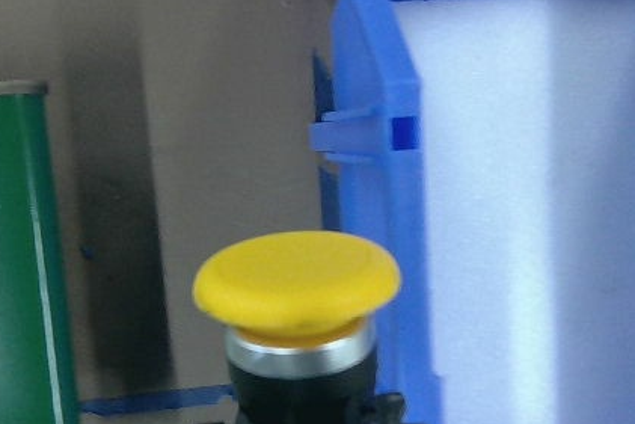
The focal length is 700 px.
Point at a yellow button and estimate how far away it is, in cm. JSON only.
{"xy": [290, 288], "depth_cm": 13.5}
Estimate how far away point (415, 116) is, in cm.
21.8
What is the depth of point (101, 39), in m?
0.341
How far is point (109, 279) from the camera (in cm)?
35.3
